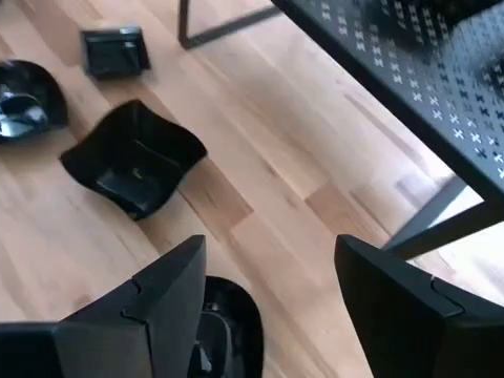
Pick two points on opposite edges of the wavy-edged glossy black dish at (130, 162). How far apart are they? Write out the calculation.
Actual size ~ 8.2 cm
Edge pixels: (101, 193), (164, 119)
Size in pixels = sqrt((164 - 101)**2 + (193 - 119)**2) = 97 px
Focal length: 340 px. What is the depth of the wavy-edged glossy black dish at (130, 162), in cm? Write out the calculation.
Distance = focal length * actual size / size in pixels = 340 * 8.2 / 97 = 28.7 cm
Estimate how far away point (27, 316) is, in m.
0.235
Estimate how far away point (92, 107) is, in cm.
32.3
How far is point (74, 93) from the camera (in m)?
0.326
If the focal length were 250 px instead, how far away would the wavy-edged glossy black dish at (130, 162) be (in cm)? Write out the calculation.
Distance = focal length * actual size / size in pixels = 250 * 8.2 / 97 = 21.1 cm
